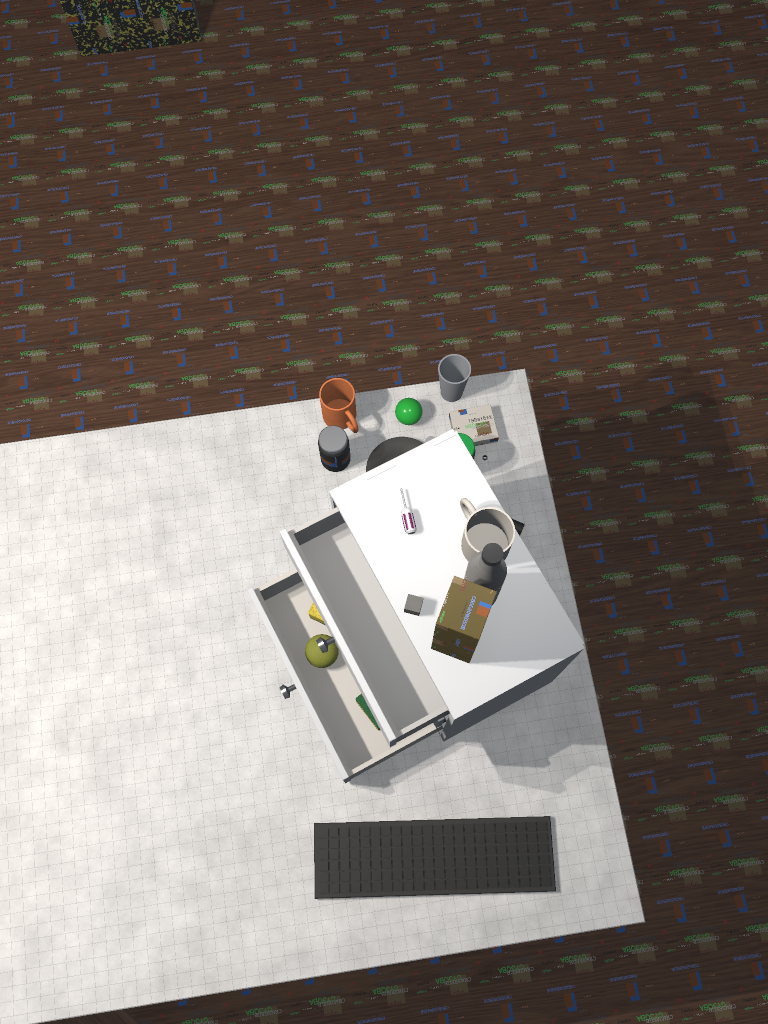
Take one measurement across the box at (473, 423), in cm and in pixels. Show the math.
Actual size ≈ 8.0 cm
Endpoints: (470, 408), (477, 445)
Size in the image = √((477 - 470)² + (445 - 408)²) = 38 px
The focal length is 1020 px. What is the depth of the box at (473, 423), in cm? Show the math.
Distance = focal length × actual size / size in the image = 1020 × 8.0 / 38 = 214.7 cm
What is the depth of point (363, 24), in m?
3.399
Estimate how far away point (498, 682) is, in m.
1.620
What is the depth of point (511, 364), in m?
3.007
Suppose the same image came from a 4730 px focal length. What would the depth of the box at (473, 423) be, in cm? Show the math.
Distance = focal length × actual size / size in the image = 4730 × 8.0 / 38 = 995.8 cm
